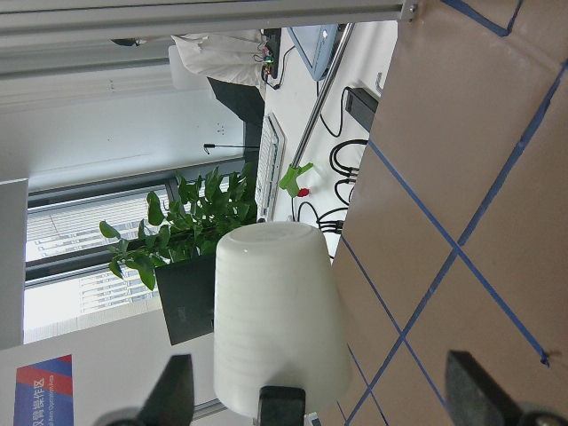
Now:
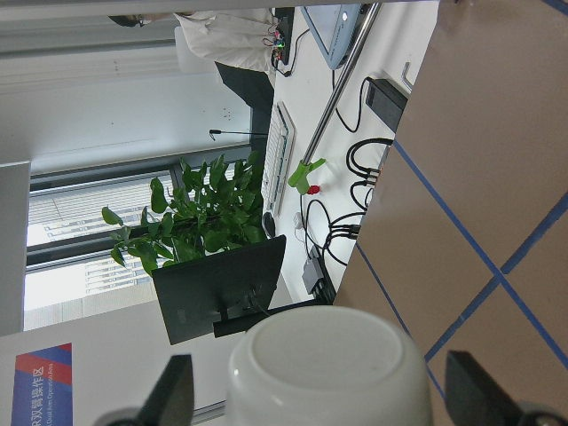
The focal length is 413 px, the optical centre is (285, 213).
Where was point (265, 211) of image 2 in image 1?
[259, 217]
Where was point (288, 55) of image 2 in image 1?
[277, 69]
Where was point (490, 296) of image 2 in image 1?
[451, 268]
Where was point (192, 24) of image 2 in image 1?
[186, 43]
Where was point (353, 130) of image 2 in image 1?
[336, 134]
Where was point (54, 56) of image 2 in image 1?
[51, 76]
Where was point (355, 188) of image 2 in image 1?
[339, 186]
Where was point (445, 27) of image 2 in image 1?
[404, 42]
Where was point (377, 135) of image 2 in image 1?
[356, 137]
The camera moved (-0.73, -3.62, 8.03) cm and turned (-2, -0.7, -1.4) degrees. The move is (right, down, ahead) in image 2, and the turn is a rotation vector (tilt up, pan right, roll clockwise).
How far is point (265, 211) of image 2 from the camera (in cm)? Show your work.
Match in image 1: (259, 217)
Lens distortion: small
Without the rotation = (259, 217) rotated by (2, 0.7, 1.4) degrees = (264, 202)
Parallax in y = 202 − 211 = -9 px, too small to triangulate
Depth by eye ≈ 159.9 cm
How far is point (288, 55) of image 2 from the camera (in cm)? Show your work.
Match in image 1: (277, 69)
Lens distortion: small
Without the rotation = (277, 69) rotated by (2, 0.7, 1.4) degrees = (286, 53)
Parallax in x = 286 − 288 = -2 px, too small to triangulate
Depth by eye ≈ 110.9 cm
